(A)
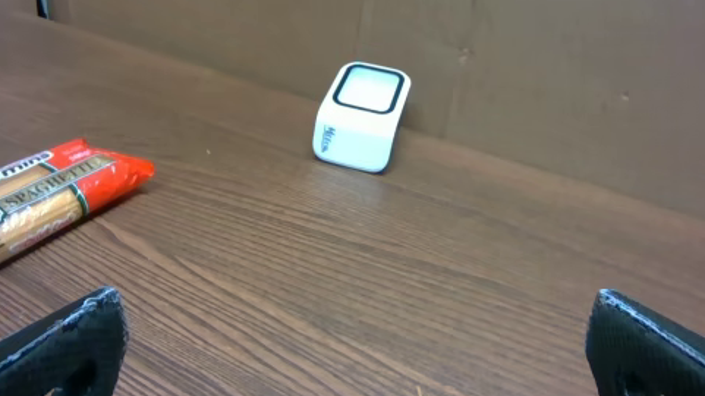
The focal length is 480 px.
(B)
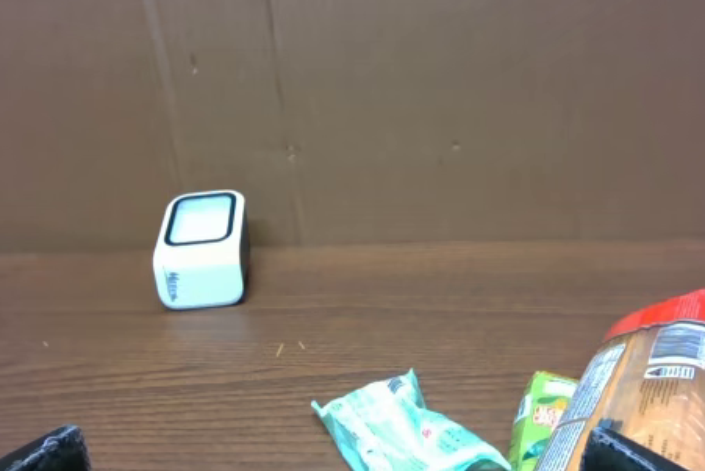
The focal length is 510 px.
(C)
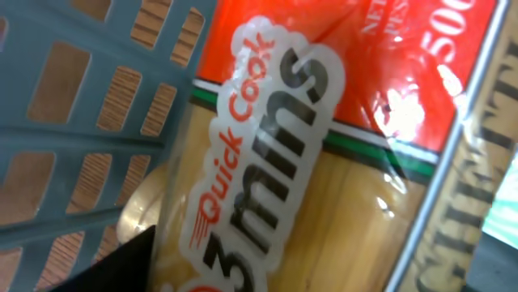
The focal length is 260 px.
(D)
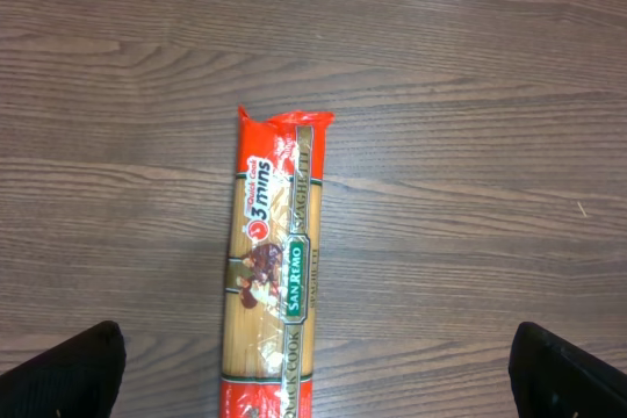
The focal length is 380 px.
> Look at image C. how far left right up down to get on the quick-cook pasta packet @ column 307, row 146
1.2cm right, 4.5cm up
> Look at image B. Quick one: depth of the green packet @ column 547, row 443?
25.2cm
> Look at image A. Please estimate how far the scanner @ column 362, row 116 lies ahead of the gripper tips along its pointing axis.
41.2cm
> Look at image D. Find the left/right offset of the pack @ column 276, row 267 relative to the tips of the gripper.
3.0cm left
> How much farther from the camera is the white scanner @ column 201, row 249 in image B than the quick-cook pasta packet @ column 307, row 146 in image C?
44.5cm
